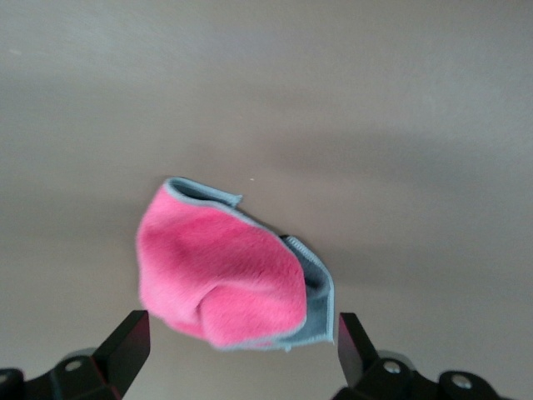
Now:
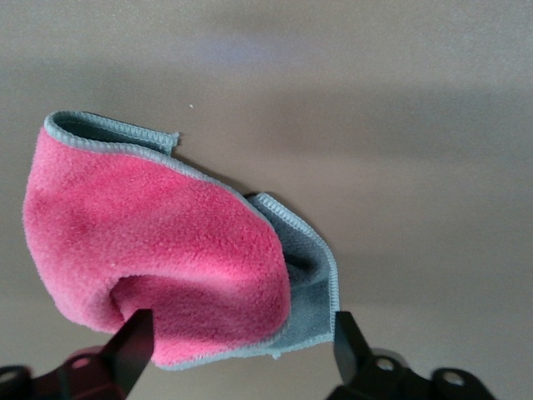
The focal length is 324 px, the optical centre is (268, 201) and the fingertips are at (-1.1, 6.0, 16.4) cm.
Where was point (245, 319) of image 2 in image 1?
[280, 317]
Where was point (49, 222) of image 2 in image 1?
[160, 248]
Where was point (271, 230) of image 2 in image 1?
[297, 261]
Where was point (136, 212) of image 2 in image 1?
[215, 244]
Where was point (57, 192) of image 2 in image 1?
[162, 228]
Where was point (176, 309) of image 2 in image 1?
[237, 308]
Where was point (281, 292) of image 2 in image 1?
[303, 301]
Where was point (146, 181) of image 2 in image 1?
[221, 225]
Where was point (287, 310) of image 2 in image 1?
[304, 314]
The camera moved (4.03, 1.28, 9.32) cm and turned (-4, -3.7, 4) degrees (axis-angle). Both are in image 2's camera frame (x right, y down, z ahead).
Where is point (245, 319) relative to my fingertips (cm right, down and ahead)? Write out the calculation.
In image 1: (280, 317)
Lens distortion: small
Corrected for the turn = (280, 317) rotated by (4, 3.7, -4) degrees = (308, 291)
Shift in x = 308 - 245 = 63 px
Pixels from centre = 308 - 268 = 40 px
Depth = (focal length * move right - pixels from centre * move ahead) / shift = (324 * 4.03 - 40 * 9.32) / 63 = (1305.72 - 372.8) / 63 = 932.92 / 63 = 14.8 cm
Right of the camera = (x - centre x) * depth / focal length = (245 - 268) * 14.8 / 324 = -1.1 cm
Down from the camera = (y - centre y) * depth / focal length = (319 - 201) * 14.8 / 324 = 5.4 cm
Offset = (right, down, depth) - fingertips = (-1.1, 5.4, 14.8) - (-1.1, 6.0, 16.4) = (0.0, -0.6, -1.6) cm
Between the fingers? yes
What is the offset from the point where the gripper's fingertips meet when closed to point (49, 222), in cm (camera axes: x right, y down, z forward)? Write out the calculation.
In image 1: (160, 248)
Lens distortion: small
Corrected for the turn = (160, 248) rotated by (4, 3.7, -4) degrees = (186, 231)
Shift in x = 186 - 49 = 137 px
Pixels from centre = 186 - 268 = -82 px
Depth = (focal length * move right - pixels from centre * move ahead) / shift = (324 * 4.03 - (-82) * 9.32) / 137 = (1305.72 - (-764.24)) / 137 = 2069.96 / 137 = 15.1 cm
Right of the camera: about -10.4 cm
Down from the camera: about 1.0 cm
Offset = (right, down, depth) - fingertips = (-10.4, 1.0, 15.1) - (-1.1, 6.0, 16.4) = (-9.3, -5.0, -1.3) cm
Between the fingers? no
